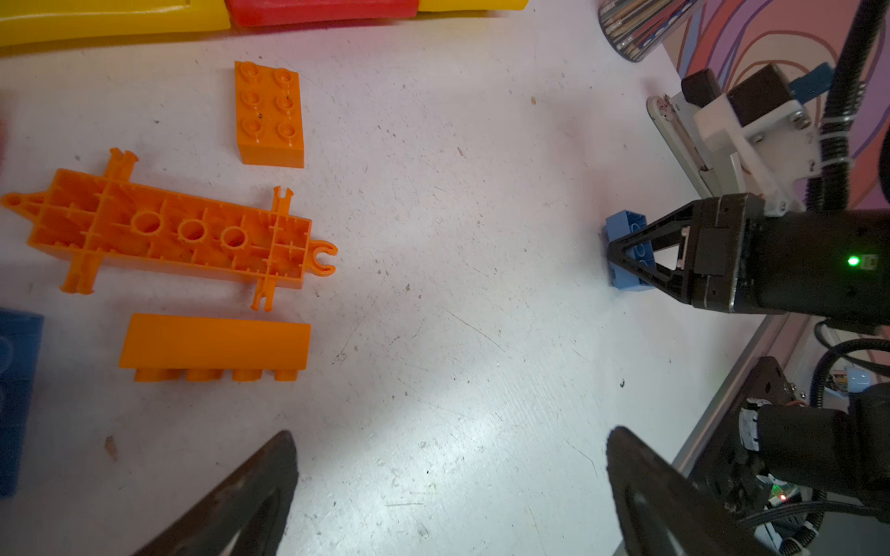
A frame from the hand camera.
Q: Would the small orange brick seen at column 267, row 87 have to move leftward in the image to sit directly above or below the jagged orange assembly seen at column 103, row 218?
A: yes
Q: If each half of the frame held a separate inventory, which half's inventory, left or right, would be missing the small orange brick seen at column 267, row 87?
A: right
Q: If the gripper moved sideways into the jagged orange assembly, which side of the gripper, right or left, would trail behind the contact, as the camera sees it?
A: right
